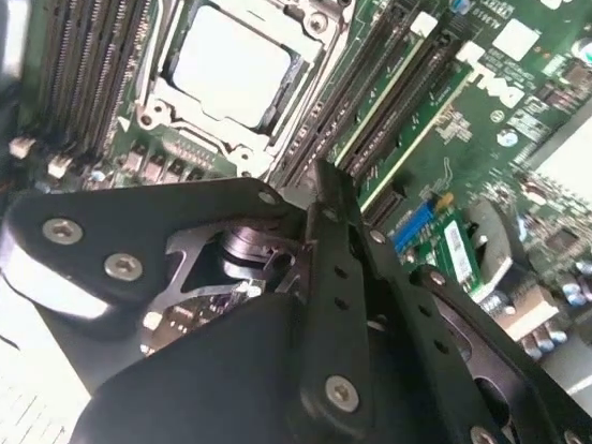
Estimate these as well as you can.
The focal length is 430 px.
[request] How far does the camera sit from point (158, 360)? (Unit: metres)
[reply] 0.066 m.
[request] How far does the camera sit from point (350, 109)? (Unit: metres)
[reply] 0.189 m.
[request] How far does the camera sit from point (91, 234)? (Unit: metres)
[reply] 0.078 m.
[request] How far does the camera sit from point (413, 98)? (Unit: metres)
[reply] 0.182 m.
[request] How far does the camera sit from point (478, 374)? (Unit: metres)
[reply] 0.105 m.
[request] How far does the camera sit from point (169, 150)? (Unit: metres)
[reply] 0.217 m.
